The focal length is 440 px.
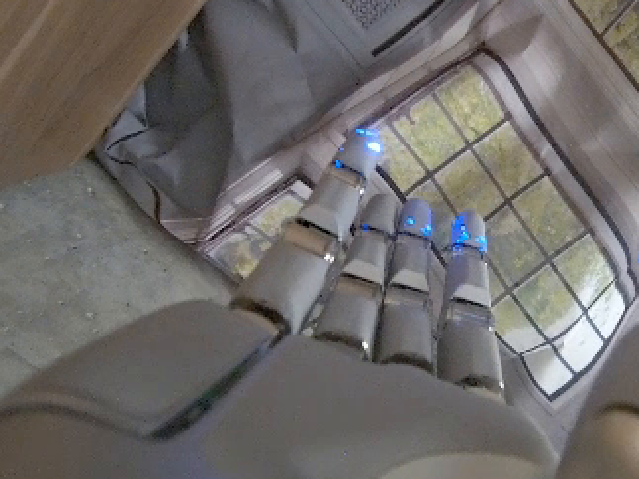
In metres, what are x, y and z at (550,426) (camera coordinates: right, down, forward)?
(0.293, 0.224, 0.500)

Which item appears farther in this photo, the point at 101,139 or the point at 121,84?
the point at 101,139

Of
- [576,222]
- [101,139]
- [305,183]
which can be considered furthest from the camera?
[101,139]

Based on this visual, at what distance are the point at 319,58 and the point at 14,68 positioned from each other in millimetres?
242

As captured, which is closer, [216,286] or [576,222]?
[576,222]

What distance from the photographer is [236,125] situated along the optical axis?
50.0cm

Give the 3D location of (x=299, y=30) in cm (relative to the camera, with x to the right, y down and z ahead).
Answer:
(-1.3, -19.9, 49.2)

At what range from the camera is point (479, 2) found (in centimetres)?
43.5

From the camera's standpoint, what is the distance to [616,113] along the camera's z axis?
0.38m

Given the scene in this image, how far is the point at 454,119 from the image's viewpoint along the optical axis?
0.45 metres

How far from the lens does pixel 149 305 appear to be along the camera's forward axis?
519 mm

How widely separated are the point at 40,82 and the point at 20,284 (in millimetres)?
152

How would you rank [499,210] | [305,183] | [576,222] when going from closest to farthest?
[576,222]
[499,210]
[305,183]

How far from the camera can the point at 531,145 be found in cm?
43.3

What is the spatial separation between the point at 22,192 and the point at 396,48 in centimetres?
38.0

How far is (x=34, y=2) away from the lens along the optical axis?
34.7 centimetres

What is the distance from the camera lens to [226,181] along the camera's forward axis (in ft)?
1.69

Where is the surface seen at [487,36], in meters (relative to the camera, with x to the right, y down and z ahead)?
(0.175, -0.197, 0.439)

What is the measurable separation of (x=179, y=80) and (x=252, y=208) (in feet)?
0.49

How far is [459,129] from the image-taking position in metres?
0.45

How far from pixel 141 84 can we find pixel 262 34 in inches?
5.22

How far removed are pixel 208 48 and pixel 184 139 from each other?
3.64 inches

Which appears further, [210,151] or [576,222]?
[210,151]
